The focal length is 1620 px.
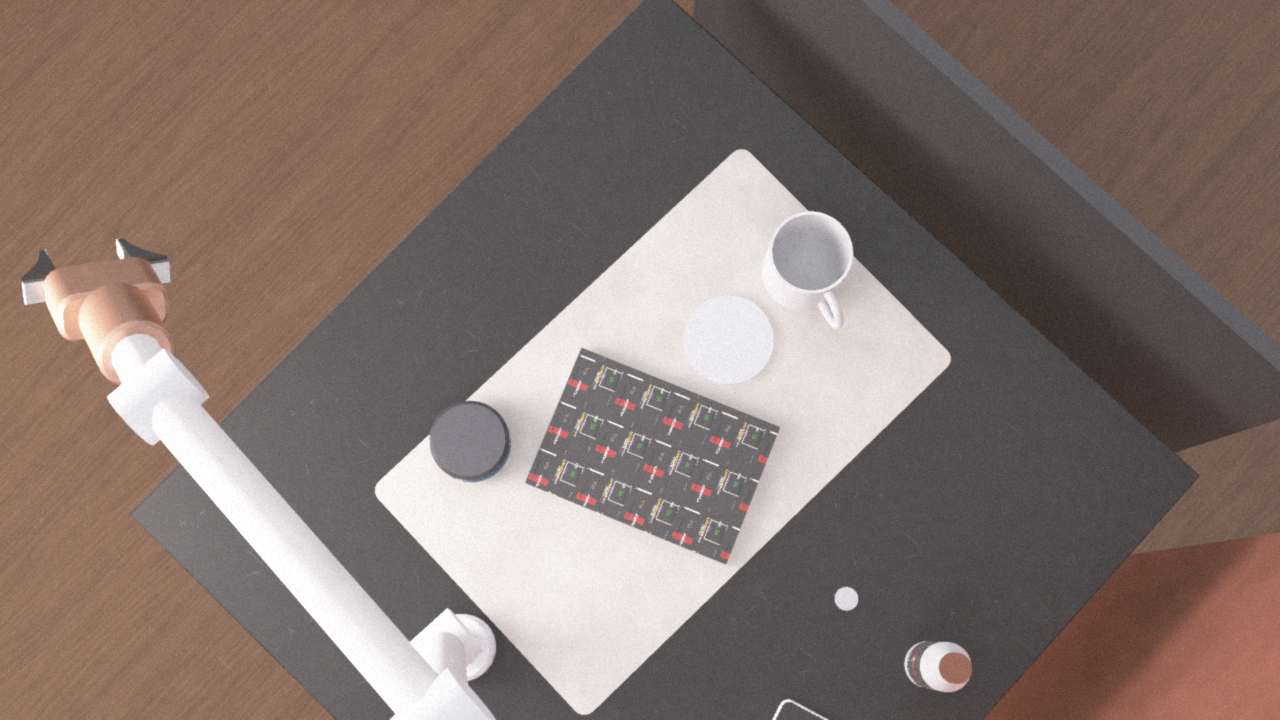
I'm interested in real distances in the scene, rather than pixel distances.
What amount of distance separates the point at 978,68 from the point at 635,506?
1.295 metres

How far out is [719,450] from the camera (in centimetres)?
173.7

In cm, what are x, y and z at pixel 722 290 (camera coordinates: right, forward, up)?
(9.0, 177.6, 7.6)

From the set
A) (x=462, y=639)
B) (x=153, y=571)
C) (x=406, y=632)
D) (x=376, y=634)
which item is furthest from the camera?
(x=153, y=571)

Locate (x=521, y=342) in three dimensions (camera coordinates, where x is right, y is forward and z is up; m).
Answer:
(-0.129, 1.766, 0.019)

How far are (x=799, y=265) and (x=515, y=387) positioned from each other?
338 millimetres

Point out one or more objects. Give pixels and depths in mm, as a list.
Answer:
- coaster [728, 340]: 1763 mm
- can [470, 441]: 1712 mm

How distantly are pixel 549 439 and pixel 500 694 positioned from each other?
27.3cm

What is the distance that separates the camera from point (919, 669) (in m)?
1.626

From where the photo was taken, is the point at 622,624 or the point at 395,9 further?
the point at 395,9

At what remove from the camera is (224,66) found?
268.8 centimetres

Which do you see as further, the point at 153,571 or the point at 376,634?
the point at 153,571

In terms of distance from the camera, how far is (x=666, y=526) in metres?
1.723

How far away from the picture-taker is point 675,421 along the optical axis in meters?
1.741

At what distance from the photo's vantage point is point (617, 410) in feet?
5.718

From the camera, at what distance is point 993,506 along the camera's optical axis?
174.1 centimetres

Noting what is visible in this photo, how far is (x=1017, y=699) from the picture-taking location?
84.10 inches

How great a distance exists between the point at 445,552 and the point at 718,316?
0.389m
